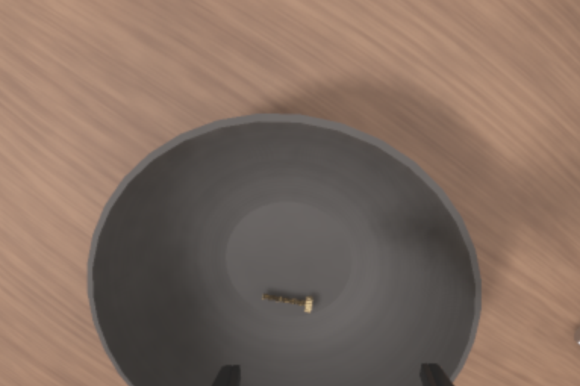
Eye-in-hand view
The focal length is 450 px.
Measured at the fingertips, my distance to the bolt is 11.3 centimetres.
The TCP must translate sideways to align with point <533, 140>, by 12.2 centimetres to the right.
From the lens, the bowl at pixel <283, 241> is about 24.7 centimetres away.
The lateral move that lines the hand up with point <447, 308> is 6.2 centimetres to the right.
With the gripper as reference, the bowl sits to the left.
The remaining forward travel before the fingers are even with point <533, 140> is 11.1 centimetres.
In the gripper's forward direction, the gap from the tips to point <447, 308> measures 6.6 centimetres.
